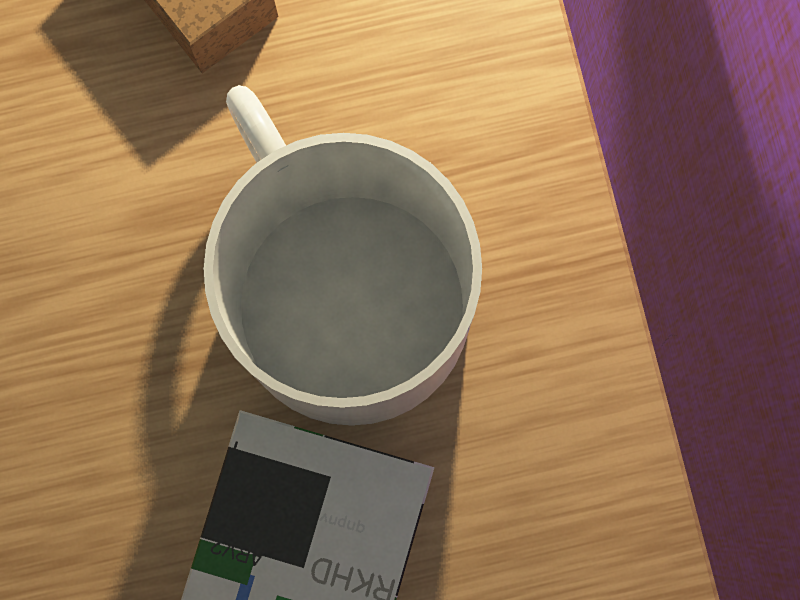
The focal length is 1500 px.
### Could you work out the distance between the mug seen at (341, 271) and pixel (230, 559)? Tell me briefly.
The distance separating the mug seen at (341, 271) and pixel (230, 559) is roughly 118 mm.

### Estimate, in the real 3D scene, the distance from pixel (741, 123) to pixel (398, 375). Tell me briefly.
Taking depth into account, pixel (741, 123) and pixel (398, 375) are 180 mm apart.

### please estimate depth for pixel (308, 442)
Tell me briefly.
The z-distance from the camera to pixel (308, 442) is 543 mm.

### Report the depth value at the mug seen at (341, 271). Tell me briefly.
The mug seen at (341, 271) has a depth from the camera of 577 mm.

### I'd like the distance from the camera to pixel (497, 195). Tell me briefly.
The camera sees pixel (497, 195) at a depth of 586 mm.

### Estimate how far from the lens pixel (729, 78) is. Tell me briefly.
Pixel (729, 78) appears at a camera distance of 621 mm.

